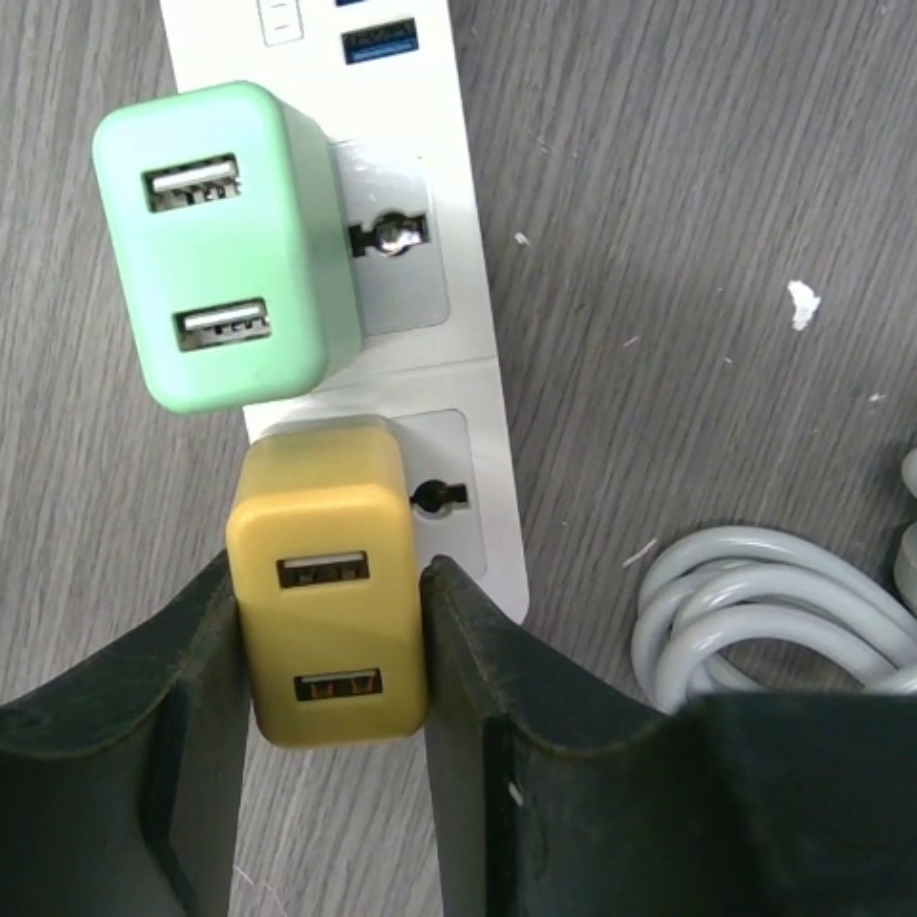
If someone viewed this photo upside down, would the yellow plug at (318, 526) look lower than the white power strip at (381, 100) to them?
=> no
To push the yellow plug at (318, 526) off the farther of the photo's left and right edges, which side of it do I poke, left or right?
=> left
